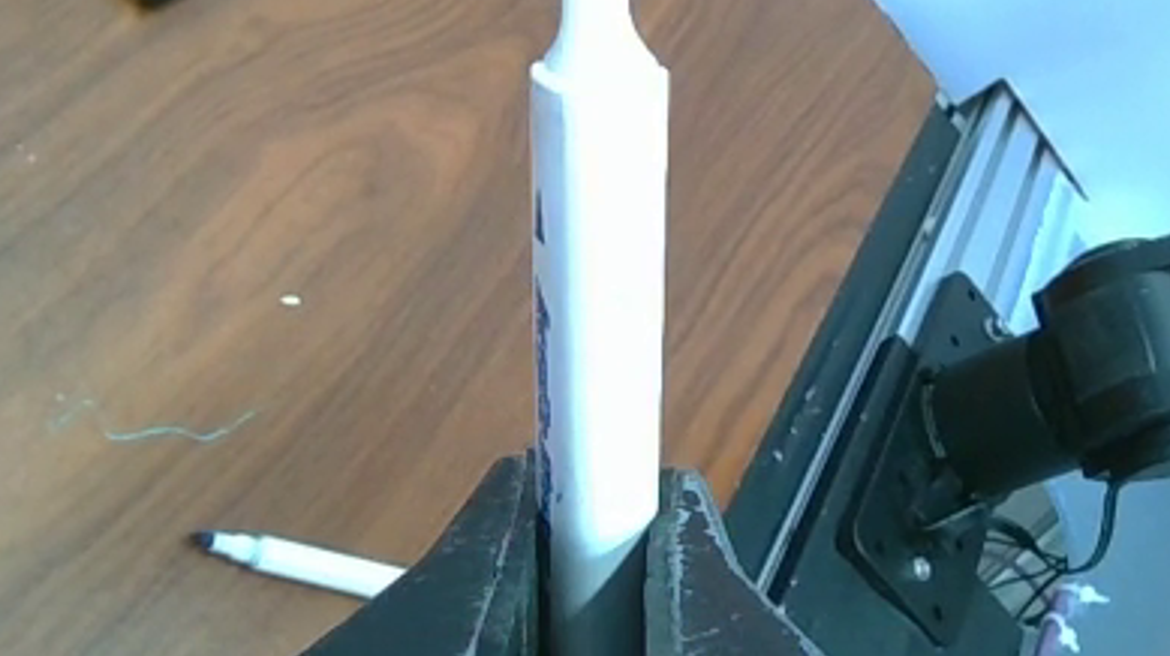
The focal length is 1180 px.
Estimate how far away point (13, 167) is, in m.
0.301
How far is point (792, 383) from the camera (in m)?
0.491
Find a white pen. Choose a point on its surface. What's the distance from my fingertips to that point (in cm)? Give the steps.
Where the fingertips would meet: at (600, 492), depth ~ 14.8 cm
White pen: at (597, 79), depth ~ 9.9 cm
Ahead = object depth - fingertip depth = 9.9 - 14.8 = -4.9 cm
Right of the fingertips ~ 0.2 cm
Down from the fingertips ~ -4.3 cm
Distance = sqrt(ahead**2 + right**2 + down**2) = sqrt((-4.9)**2 + 0.2**2 + (-4.3)**2) = 6.5 cm
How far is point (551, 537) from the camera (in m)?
0.120
